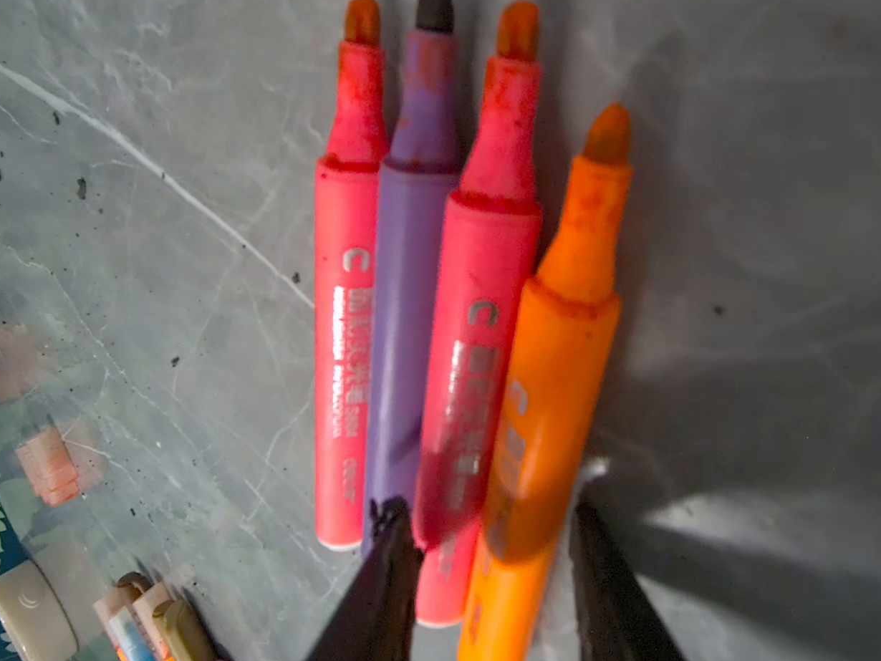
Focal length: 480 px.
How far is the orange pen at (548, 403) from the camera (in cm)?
7.5
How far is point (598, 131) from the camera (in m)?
0.067
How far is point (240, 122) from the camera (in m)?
0.117
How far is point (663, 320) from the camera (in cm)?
7.5
